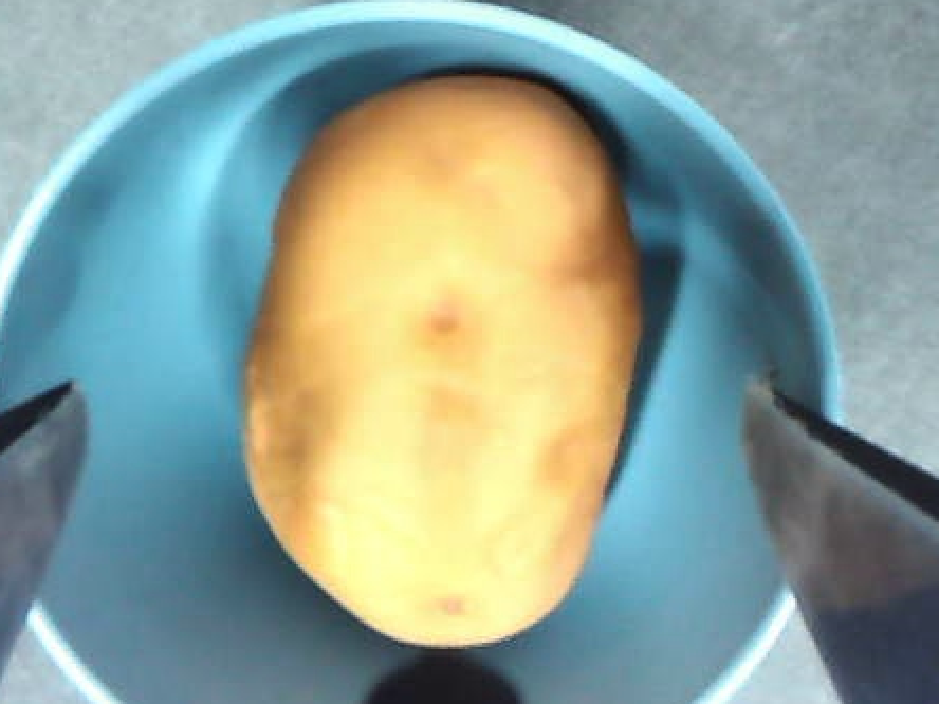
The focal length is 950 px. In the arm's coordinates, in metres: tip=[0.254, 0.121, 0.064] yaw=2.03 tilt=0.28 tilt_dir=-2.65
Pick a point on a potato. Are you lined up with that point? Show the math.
Potato: pixel (440, 354)
Going straight down, the gripper lands at: (430, 406)
Error right in the image ≈ 0.001 m
Error up in the image ≈ 0.009 m
Image right, in the arm's axes = (cos(yaw), sin(yaw)) = (cos(2.03), sin(2.03)) = (-0.443, 0.896)
Image up, in the arm's axes = (-sin(yaw), cos(yaw)) = (-0.896, -0.443)
Move = error right × image right + error up × image up = 0.001 × (-0.443, 0.896) + 0.009 × (-0.896, -0.443) = (-0.009, -0.003) m
New position = tip + move = (0.254, 0.121) + (-0.009, -0.003) = (0.245, 0.118) m
Length of the move = √((-0.009)² + (-0.003)²) = 0.009 m
Lined up (within 0.02 m)? 0.009 < 0.02, so yes
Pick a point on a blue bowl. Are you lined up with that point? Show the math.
Blue bowl: pixel (138, 248)
Going straight down, the gripper lands at: (430, 406)
Error right in the image ≈ -0.047 m
Error up in the image ≈ 0.019 m
Image right, in the arm's axes = (cos(yaw), sin(yaw)) = (cos(2.03), sin(2.03)) = (-0.443, 0.896)
Image up, in the arm's axes = (-sin(yaw), cos(yaw)) = (-0.896, -0.443)
Move = error right × image right + error up × image up = -0.047 × (-0.443, 0.896) + 0.019 × (-0.896, -0.443) = (0.004, -0.051) m
New position = tip + move = (0.254, 0.121) + (0.004, -0.051) = (0.258, 0.070) m
Length of the move = √(0.004² + (-0.051)²) = 0.051 m
Lined up (within 0.02 m)? 0.051 ≥ 0.02, so no
